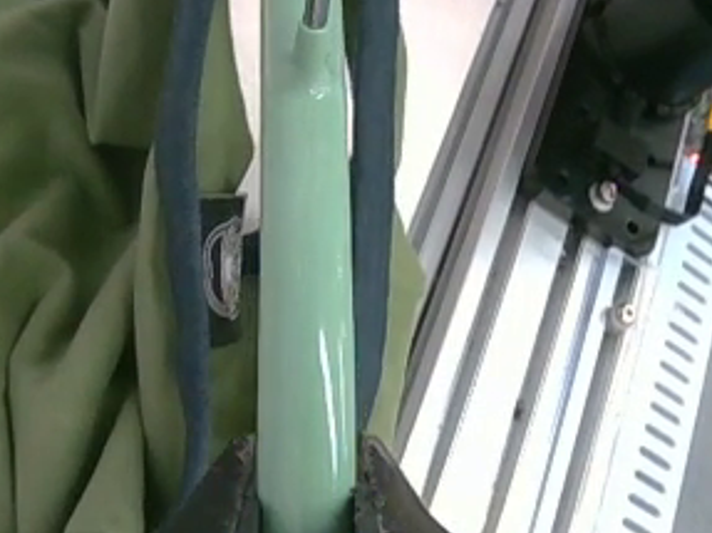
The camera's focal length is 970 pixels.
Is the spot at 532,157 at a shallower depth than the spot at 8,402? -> no
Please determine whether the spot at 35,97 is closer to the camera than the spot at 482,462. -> yes
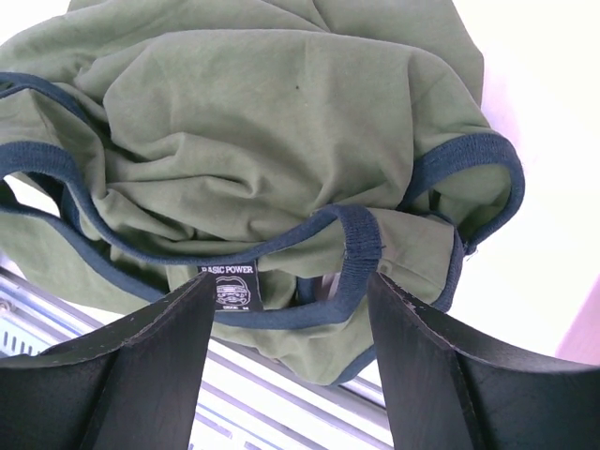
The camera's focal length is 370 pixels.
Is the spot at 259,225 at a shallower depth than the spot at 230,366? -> yes
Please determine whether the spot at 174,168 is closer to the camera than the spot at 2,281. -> yes
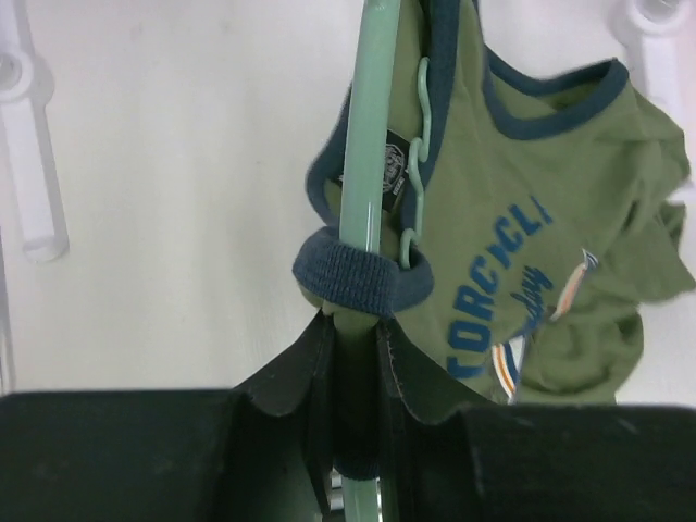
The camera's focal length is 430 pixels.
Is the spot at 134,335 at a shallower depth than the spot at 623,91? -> no
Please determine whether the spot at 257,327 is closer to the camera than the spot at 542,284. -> no
